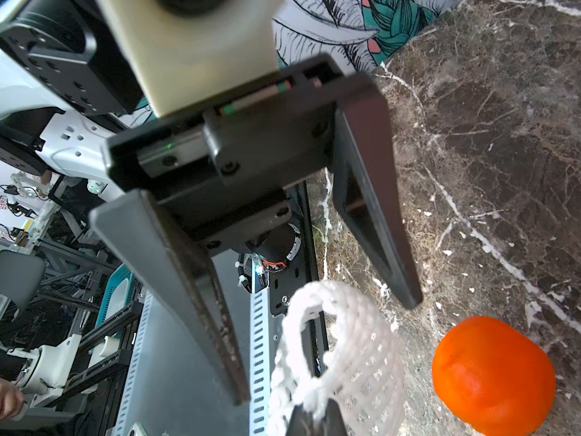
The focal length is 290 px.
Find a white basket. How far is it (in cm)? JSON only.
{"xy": [360, 379], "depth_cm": 9.2}
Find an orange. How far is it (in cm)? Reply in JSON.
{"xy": [493, 374], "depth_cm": 19.0}
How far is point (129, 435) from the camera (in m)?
0.517
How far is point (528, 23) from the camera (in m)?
0.367
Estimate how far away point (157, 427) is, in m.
0.494
